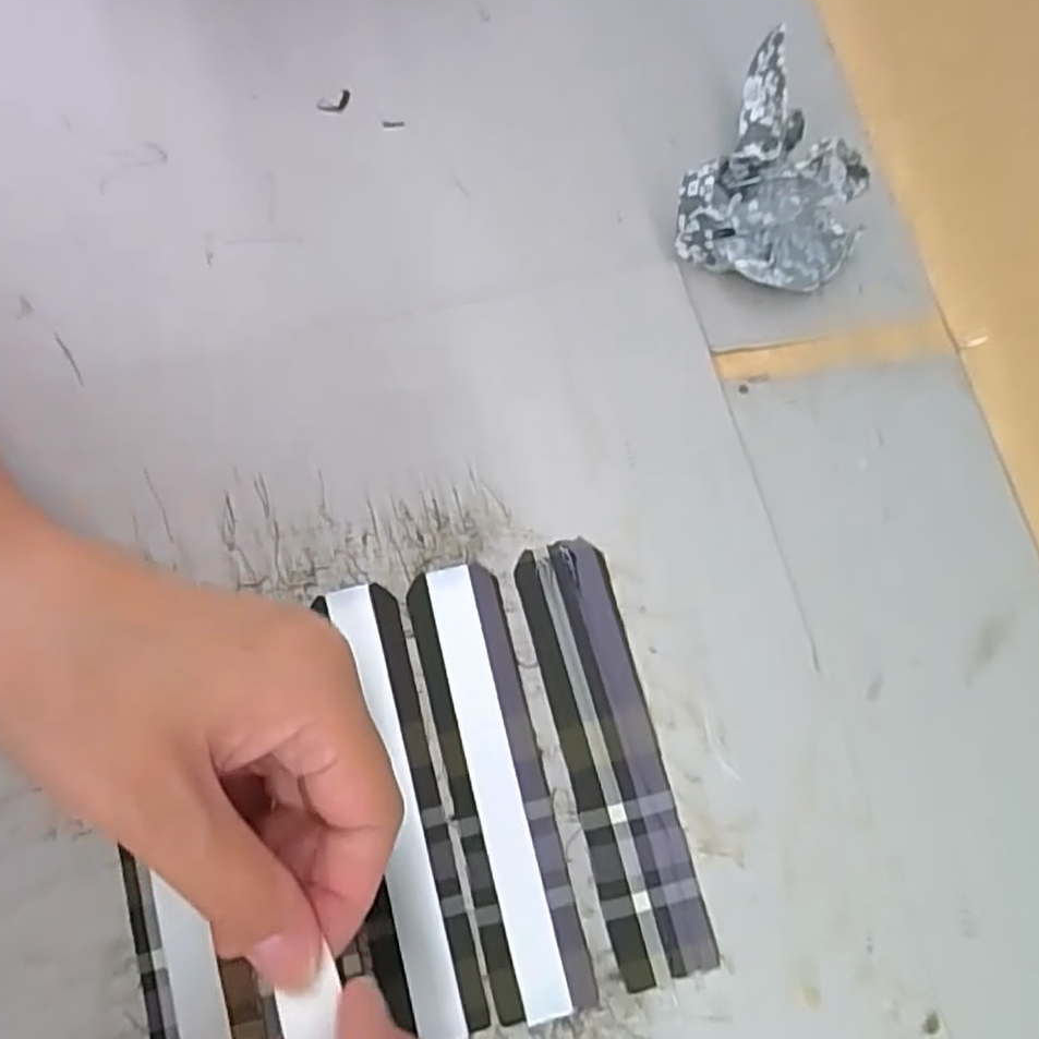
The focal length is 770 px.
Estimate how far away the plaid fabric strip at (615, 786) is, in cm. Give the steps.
Opposite edges: (549, 546), (678, 977)
Real size ~ 14.9 cm
Size in pixels = sqrt((678 - 549)**2 + (977 - 546)**2) = 450 px
Depth = focal length * real size / size in pixels = 770 * 14.9 / 450 = 25.5 cm
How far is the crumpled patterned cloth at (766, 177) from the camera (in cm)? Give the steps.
Opposite edges: (784, 51), (674, 245)
Real size ~ 8.1 cm
Size in pixels = sqrt((784 - 674)**2 + (245 - 51)**2) = 223 px
Depth = focal length * real size / size in pixels = 770 * 8.1 / 223 = 28.0 cm
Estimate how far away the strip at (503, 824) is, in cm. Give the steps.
Opposite edges: (445, 568), (555, 1020)
Real size ~ 15.4 cm
Size in pixels = sqrt((555 - 445)**2 + (1020 - 568)**2) = 465 px
Depth = focal length * real size / size in pixels = 770 * 15.4 / 465 = 25.5 cm
